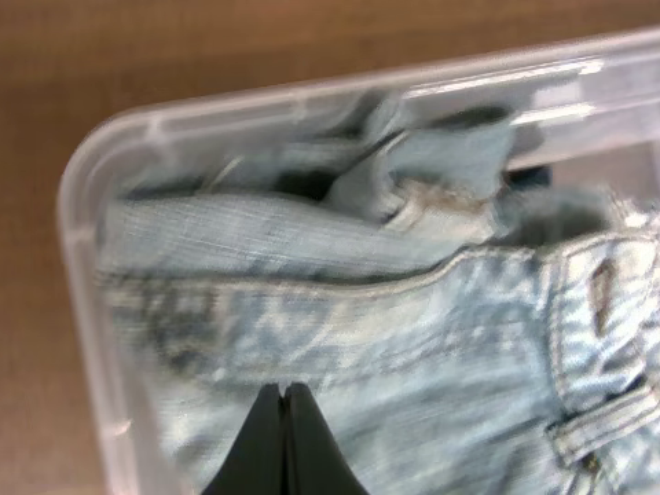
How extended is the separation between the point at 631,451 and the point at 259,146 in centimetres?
17.4

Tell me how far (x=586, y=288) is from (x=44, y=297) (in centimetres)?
27.2

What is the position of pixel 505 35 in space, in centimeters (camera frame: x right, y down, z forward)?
(10.6, -12.9, 28.1)

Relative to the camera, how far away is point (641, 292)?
0.581 feet

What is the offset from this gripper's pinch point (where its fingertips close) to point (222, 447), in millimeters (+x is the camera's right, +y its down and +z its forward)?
(-24, 28, 41)

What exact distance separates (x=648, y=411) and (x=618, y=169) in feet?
0.527

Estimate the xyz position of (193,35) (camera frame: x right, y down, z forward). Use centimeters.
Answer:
(-8.2, -12.7, 26.0)

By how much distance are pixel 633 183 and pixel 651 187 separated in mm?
11

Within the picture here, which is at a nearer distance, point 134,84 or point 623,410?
point 623,410

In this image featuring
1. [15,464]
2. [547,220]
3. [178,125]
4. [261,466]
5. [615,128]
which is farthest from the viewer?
[615,128]

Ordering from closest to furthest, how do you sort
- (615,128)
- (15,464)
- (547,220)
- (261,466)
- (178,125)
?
(261,466) → (178,125) → (547,220) → (15,464) → (615,128)

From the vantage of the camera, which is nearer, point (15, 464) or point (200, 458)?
point (200, 458)

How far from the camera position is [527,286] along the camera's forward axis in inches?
6.64

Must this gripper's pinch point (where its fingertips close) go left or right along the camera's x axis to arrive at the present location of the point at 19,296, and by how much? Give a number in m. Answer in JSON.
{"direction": "left", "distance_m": 0.172}

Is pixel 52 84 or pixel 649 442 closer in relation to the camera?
pixel 649 442

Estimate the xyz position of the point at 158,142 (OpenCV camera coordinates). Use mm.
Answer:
(-50, -31, 127)

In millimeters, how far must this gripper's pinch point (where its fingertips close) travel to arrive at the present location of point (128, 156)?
84

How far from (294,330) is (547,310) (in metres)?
0.096

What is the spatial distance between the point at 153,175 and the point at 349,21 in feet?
0.641

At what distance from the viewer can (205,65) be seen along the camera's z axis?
0.260 m

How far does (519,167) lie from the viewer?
0.273 m

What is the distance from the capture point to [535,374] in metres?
0.175

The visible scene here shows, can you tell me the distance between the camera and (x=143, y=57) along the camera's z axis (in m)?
0.256

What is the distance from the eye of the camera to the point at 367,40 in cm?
27.1

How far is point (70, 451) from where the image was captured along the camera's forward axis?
246 mm

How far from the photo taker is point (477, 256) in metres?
0.163

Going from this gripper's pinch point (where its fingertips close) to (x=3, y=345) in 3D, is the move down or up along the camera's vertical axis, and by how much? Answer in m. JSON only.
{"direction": "down", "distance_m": 0.024}
